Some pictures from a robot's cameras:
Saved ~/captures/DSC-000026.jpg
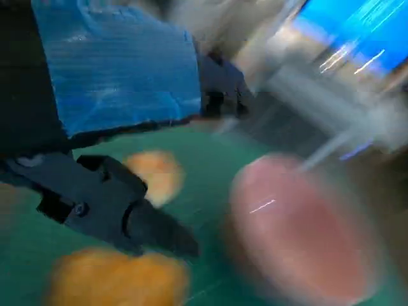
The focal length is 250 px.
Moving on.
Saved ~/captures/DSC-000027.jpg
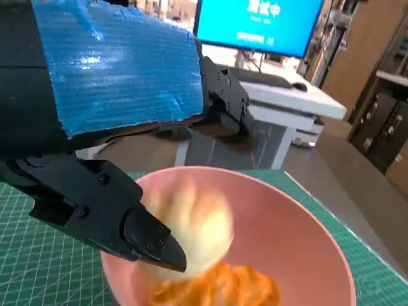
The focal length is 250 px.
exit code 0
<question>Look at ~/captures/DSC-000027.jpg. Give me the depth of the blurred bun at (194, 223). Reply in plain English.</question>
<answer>Measured from the camera, the blurred bun at (194, 223) is 6.5 inches away.</answer>
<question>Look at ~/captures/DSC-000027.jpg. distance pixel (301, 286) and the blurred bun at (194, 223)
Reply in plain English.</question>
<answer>distance from pixel (301, 286) to the blurred bun at (194, 223) is roughly 5.4 inches</answer>
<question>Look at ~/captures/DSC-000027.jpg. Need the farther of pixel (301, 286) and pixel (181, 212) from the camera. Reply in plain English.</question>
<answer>Comparing pixel (181, 212) and pixel (301, 286), the more distant object is pixel (301, 286).</answer>
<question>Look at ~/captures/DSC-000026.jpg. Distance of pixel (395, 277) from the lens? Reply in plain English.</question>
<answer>Seen from the camera, pixel (395, 277) lies at a depth of 16.1 inches.</answer>
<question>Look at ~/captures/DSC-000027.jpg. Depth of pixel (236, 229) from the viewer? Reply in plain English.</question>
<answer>The camera is separated from pixel (236, 229) by 11.4 inches.</answer>
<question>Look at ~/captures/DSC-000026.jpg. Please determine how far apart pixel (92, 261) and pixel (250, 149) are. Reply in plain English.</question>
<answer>The real-world distance between pixel (92, 261) and pixel (250, 149) is approximately 12.0 inches.</answer>
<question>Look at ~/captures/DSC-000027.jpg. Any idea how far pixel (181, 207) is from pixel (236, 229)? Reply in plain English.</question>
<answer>The distance from pixel (181, 207) to pixel (236, 229) is 5.5 inches.</answer>
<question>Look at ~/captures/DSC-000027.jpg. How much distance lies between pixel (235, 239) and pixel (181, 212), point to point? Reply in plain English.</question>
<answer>Measured point to point, pixel (235, 239) and pixel (181, 212) are 5.6 inches apart.</answer>
